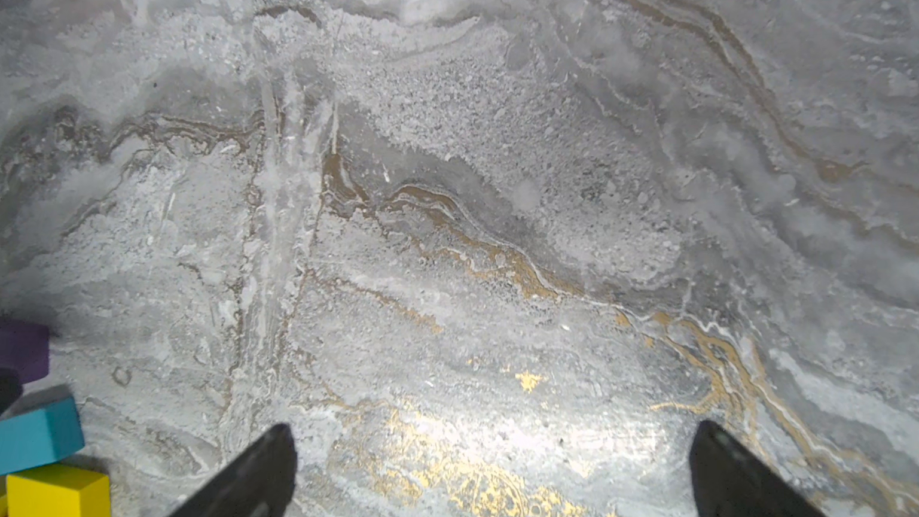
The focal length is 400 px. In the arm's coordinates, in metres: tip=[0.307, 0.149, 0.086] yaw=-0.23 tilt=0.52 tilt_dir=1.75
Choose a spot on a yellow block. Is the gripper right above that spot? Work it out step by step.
Yellow block: pixel (59, 496)
Spot straight below the gripper: (543, 344)
Offset right in the picture ≈ -0.275 m
Offset up in the picture ≈ -0.098 m
Picture right, in the arm's axes = (cos(yaw), sin(yaw)) = (cos(-0.23), sin(-0.23)) = (0.974, -0.228)
Picture up, in the arm's axes = (-sin(yaw), cos(yaw)) = (0.228, 0.974)
Move = offset right * picture right + offset up * picture up = -0.275 * (0.974, -0.228) + (-0.098) * (0.228, 0.974) = (-0.290, -0.033) m
New position = tip + move = (0.307, 0.149) + (-0.290, -0.033) = (0.017, 0.116) m
Length of the move = sqrt((-0.290)^2 + (-0.033)^2) = 0.292 m
Lined up (within 0.02 m)? 0.292 >= 0.02, so no
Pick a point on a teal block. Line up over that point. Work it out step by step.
Teal block: pixel (27, 441)
Spot straight below the gripper: (543, 344)
Offset right in the picture ≈ -0.294 m
Offset up in the picture ≈ -0.070 m
Picture right, in the arm's axes = (cos(yaw), sin(yaw)) = (cos(-0.23), sin(-0.23)) = (0.974, -0.228)
Picture up, in the arm's axes = (-sin(yaw), cos(yaw)) = (0.228, 0.974)
Move = offset right * picture right + offset up * picture up = -0.294 * (0.974, -0.228) + (-0.070) * (0.228, 0.974) = (-0.302, -0.001) m
New position = tip + move = (0.307, 0.149) + (-0.302, -0.001) = (0.005, 0.148) m
Length of the move = sqrt((-0.302)^2 + (-0.001)^2) = 0.302 m
Lined up before the move (within 0.02 m)? 0.302 >= 0.02, so no
